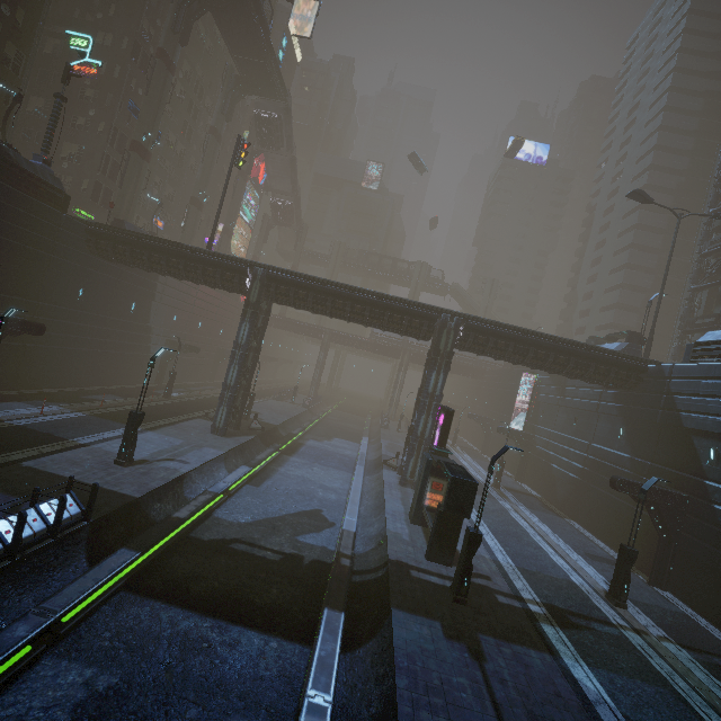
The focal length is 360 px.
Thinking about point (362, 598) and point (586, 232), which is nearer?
point (362, 598)

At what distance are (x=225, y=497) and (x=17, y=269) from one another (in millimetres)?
19022

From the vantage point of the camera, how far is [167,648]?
913 cm

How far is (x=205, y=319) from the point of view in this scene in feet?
149

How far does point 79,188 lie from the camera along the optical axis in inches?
1414

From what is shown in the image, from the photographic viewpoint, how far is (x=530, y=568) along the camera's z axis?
54.9ft

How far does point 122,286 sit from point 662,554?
4049cm

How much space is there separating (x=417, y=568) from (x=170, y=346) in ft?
111

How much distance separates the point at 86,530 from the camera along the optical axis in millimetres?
11469

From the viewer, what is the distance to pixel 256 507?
18.2 metres

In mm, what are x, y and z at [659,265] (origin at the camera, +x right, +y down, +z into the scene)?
(43222, -13756, 52094)

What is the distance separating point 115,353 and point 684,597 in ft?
135

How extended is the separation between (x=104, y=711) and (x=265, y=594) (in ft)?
16.9

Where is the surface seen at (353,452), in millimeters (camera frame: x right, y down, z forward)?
(-716, 8978, 35250)

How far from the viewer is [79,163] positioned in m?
36.1

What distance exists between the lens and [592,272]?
61312mm

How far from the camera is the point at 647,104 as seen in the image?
189ft

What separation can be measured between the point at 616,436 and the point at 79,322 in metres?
39.7

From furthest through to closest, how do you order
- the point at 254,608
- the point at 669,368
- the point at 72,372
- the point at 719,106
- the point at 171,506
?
the point at 719,106, the point at 72,372, the point at 669,368, the point at 171,506, the point at 254,608

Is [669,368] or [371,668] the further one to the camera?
[669,368]

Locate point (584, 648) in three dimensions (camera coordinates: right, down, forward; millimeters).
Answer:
(7294, 9388, 11758)

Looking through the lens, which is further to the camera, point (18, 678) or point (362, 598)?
point (362, 598)

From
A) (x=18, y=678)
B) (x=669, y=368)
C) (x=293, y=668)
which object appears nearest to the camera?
(x=18, y=678)
